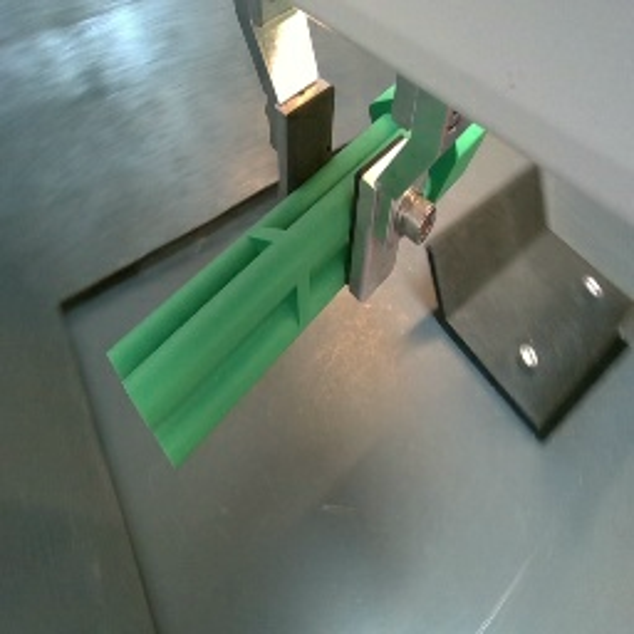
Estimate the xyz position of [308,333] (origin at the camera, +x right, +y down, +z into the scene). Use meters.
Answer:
(-0.001, 0.007, 0.253)

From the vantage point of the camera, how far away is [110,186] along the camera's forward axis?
0.256m

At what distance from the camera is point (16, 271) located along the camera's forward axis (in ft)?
0.769

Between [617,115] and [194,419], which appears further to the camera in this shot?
[194,419]

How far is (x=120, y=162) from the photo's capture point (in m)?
0.258

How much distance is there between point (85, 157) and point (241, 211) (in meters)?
0.107

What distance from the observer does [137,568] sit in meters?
0.184

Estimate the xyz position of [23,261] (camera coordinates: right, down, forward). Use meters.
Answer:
(-0.176, -0.027, 0.236)

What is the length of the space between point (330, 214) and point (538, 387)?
0.602 ft

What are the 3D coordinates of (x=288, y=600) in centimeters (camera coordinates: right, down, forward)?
(-1.0, 9.9, 18.1)

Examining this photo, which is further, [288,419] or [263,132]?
[263,132]

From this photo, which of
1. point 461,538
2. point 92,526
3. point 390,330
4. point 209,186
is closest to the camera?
point 92,526

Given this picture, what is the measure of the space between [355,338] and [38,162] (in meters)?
0.215

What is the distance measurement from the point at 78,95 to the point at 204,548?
0.732 ft

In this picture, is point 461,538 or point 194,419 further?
point 461,538

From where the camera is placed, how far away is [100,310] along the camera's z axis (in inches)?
10.05

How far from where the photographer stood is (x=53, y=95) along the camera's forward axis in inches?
9.47

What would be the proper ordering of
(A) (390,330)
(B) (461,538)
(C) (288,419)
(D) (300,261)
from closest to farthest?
1. (D) (300,261)
2. (B) (461,538)
3. (C) (288,419)
4. (A) (390,330)

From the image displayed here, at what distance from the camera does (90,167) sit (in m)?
0.251

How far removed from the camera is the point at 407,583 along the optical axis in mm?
186

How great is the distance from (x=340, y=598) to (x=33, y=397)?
16.8cm

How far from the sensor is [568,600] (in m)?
0.185

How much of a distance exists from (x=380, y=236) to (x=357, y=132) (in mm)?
252
